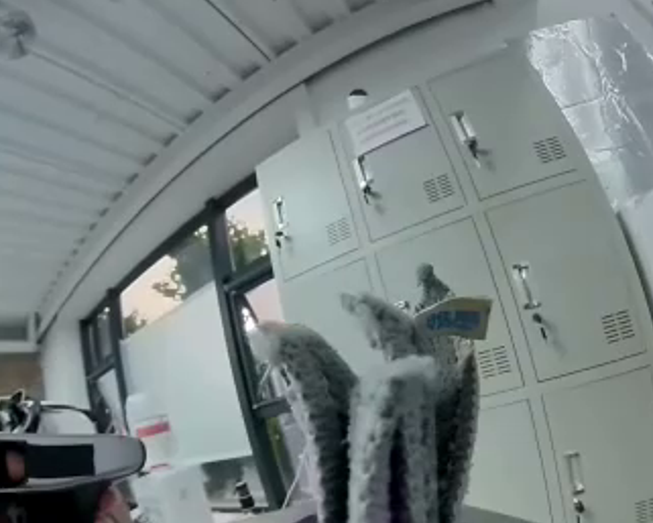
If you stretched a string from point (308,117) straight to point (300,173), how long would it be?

Approx. 86.1cm.

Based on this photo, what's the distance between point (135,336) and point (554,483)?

Approx. 327.3cm.

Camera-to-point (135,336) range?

Approx. 271.9cm.

